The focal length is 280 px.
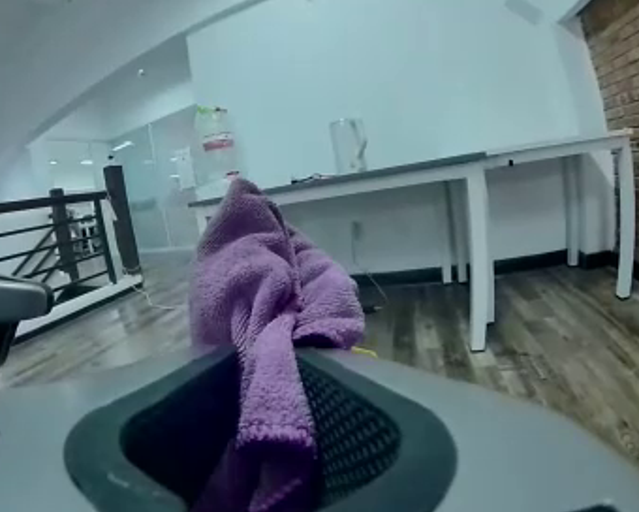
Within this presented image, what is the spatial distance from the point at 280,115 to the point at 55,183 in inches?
150.77

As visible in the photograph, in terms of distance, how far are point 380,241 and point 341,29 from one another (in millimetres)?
1376

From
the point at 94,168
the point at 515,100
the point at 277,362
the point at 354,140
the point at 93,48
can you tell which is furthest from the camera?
the point at 94,168

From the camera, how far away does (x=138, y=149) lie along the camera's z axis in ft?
8.508

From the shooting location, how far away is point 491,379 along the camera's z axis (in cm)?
93.5

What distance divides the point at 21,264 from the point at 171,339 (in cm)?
254.4

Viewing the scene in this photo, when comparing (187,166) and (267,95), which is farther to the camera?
(187,166)

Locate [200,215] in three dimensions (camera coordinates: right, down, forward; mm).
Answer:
(-536, -174, 1193)

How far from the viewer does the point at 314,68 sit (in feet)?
5.109

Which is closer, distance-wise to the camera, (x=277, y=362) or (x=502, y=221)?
(x=277, y=362)

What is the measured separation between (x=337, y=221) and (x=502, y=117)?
1177 mm

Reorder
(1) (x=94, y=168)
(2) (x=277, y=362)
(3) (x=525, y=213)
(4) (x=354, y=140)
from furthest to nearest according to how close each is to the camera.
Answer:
(1) (x=94, y=168) → (3) (x=525, y=213) → (4) (x=354, y=140) → (2) (x=277, y=362)

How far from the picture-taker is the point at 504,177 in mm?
1517

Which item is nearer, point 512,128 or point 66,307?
point 512,128

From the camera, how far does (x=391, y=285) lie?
1874mm

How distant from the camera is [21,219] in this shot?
82.39 inches

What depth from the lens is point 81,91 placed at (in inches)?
75.12

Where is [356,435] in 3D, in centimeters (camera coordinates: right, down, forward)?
(1.2, 5.2, 8.0)

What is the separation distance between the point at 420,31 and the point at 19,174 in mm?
5138

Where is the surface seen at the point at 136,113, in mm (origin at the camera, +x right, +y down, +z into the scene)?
(-1969, -1513, 2406)

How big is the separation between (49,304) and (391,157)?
1724mm

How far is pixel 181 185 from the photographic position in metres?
2.633

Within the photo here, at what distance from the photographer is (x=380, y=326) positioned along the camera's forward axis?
1.422m
